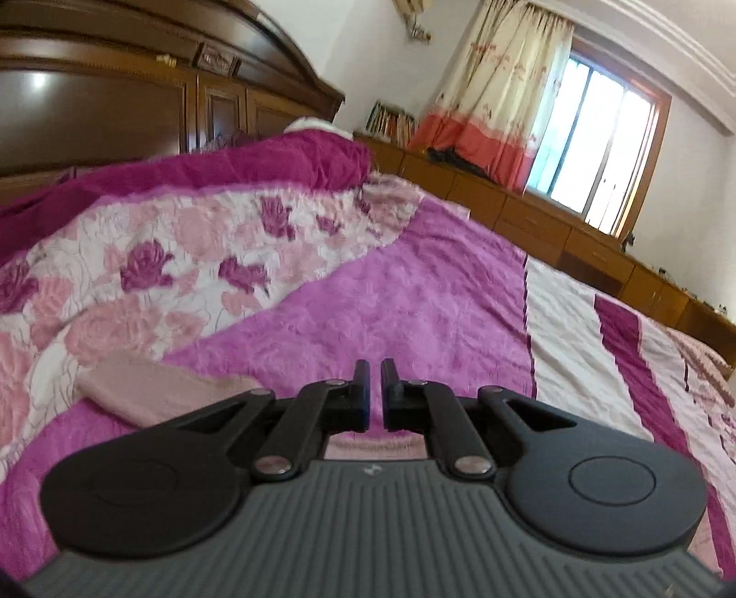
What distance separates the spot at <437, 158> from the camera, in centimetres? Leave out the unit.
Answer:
232.4
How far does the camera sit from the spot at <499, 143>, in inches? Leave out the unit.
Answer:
92.0
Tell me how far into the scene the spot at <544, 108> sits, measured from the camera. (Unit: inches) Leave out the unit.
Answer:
90.2
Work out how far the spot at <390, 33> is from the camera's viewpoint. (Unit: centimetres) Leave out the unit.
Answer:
211.5
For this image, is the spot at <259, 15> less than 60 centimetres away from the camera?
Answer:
No
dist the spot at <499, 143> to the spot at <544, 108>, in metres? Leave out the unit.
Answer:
0.575
